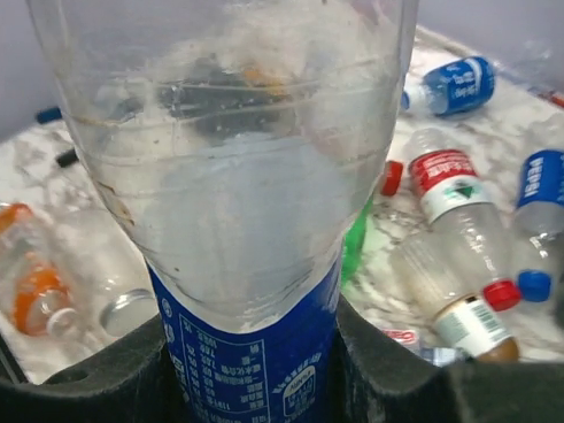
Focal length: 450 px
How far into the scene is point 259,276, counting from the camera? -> Approximately 3.0 inches
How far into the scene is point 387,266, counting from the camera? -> Approximately 19.0 inches
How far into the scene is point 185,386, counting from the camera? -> Approximately 3.6 inches
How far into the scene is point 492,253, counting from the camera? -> Approximately 17.2 inches
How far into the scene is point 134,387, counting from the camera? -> Approximately 2.8 inches
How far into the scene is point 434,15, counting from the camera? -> Approximately 28.4 inches
